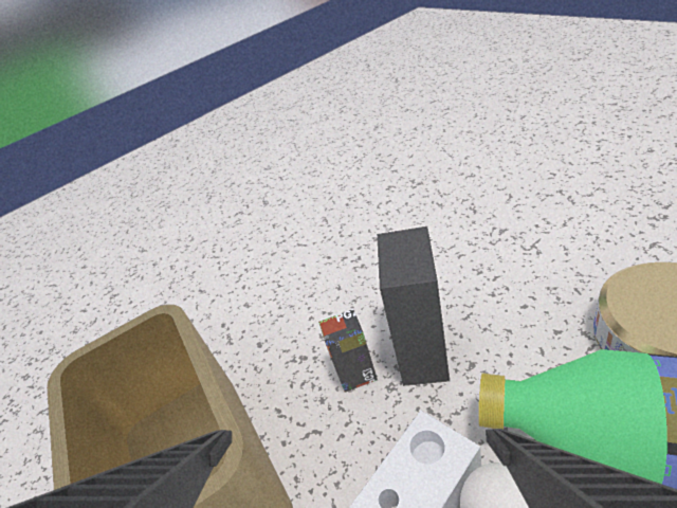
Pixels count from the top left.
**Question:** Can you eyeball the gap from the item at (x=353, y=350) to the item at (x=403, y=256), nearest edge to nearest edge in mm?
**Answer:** 18

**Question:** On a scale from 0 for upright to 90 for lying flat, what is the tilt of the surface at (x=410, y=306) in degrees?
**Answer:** 0

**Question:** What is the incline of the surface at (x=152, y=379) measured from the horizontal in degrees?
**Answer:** 90

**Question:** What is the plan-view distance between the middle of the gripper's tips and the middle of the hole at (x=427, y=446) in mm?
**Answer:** 55

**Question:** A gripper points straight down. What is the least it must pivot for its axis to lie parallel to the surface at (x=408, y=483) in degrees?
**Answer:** 90

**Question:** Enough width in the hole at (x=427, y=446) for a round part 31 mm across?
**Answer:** No

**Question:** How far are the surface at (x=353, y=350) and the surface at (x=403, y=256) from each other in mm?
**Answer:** 75

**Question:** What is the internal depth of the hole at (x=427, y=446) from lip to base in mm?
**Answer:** 14

